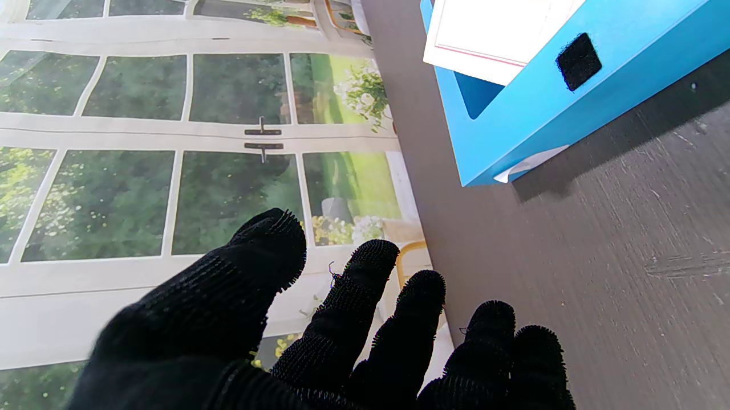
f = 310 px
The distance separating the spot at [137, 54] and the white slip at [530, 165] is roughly 71.3 centimetres.
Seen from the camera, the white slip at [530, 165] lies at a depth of 28.2 centimetres.
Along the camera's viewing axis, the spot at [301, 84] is 66.5 centimetres out.
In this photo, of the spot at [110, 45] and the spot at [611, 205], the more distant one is the spot at [110, 45].
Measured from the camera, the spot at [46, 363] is 35.8 centimetres away.
